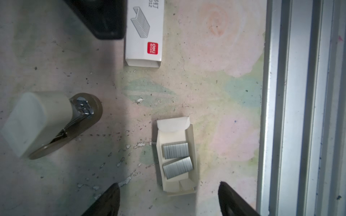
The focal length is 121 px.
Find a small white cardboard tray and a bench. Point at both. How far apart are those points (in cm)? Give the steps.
Small white cardboard tray: pixel (173, 136), depth ≈ 11.9 cm
Bench: pixel (215, 94), depth ≈ 11.9 cm
Offset across the image ≈ 5.7 cm
Depth offset = 11.9 − 11.9 = 0.0 cm
Distance = √(offset across the image² + depth offset²) = √(5.7² + 0.0²) = 5.7 cm
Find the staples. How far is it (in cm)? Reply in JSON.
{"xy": [176, 150], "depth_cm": 11.5}
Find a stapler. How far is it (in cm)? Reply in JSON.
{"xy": [37, 121], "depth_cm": 7.2}
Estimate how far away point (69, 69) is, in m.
0.11
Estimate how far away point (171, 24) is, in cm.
11.3
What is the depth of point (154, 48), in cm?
9.8
